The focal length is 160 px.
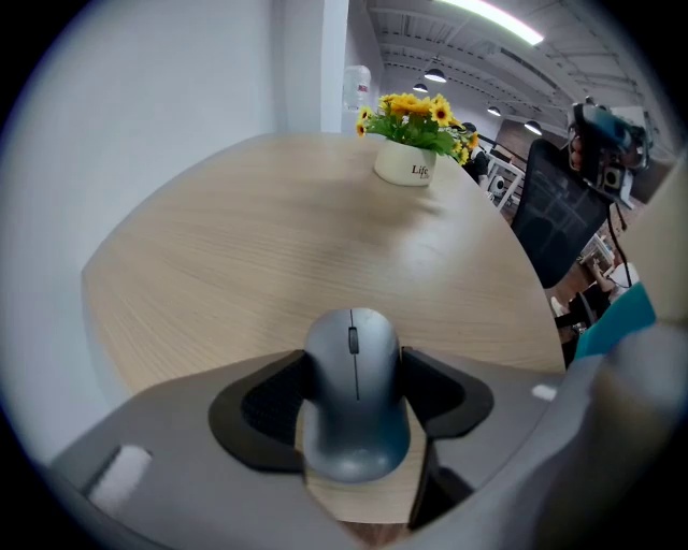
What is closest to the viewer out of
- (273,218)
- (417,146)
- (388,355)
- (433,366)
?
(433,366)

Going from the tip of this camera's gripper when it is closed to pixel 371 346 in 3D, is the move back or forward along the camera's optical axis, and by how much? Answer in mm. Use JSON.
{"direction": "back", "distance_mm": 29}

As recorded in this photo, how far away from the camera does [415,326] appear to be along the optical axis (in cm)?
12.4

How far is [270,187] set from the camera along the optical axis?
0.25m

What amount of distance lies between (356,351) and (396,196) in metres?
0.24

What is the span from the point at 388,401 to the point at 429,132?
359mm

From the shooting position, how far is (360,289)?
0.14m

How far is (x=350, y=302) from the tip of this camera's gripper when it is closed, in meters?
0.04

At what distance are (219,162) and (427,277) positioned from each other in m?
0.63

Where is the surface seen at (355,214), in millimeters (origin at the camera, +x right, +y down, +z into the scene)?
(14, -77, 208)

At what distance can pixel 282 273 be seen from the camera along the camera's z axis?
153 mm

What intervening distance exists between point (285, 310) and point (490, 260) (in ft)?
0.81

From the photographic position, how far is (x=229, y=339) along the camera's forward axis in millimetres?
108

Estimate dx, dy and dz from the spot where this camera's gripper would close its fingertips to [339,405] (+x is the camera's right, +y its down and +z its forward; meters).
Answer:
(-0.011, 0.013, -0.043)

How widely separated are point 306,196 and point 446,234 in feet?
0.69

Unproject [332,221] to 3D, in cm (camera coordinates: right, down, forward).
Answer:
(-1.5, -6.4, 19.9)

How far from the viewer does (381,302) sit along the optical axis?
0.446 feet

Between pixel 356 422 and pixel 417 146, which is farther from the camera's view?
pixel 417 146

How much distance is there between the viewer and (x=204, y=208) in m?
0.22

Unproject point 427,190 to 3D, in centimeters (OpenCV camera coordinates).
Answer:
(15.1, -15.0, 26.1)

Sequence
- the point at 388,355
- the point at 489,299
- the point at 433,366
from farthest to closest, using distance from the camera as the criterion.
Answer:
the point at 489,299
the point at 388,355
the point at 433,366

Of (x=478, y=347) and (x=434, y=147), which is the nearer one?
(x=478, y=347)

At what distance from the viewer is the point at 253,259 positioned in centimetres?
16.2

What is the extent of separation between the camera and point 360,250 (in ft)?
0.57

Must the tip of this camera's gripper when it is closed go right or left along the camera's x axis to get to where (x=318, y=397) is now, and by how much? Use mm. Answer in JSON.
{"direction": "left", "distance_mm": 22}

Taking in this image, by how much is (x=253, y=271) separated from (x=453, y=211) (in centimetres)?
29.5

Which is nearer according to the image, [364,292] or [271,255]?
[364,292]
